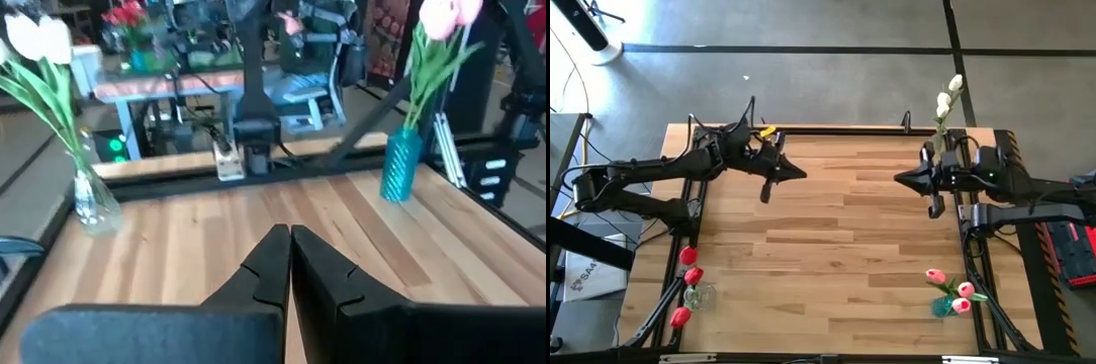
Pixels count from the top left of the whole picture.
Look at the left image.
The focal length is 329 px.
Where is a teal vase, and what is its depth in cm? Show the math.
Location: (401, 167)
Endpoints: (395, 202), (407, 128)
Size in the image = sqrt((407 - 395)^2 + (202 - 128)^2) = 75 px
Physical size ≈ 13.5 cm
Distance = focal length * physical size / size in the image = 329 * 13.5 / 75 = 59.2 cm
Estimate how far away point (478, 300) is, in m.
0.404
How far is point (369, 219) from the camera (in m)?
0.555
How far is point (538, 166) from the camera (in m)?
2.338
